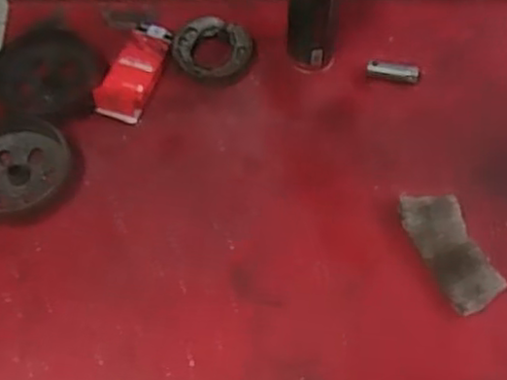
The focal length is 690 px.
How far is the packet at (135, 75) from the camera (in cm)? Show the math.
Opposite edges: (155, 25), (110, 118)
Actual size ≈ 13.3 cm
Size in the image = sqrt((155 - 110)^2 + (118 - 25)^2) = 103 px
Depth = focal length * actual size / size in the image = 690 * 13.3 / 103 = 89.1 cm
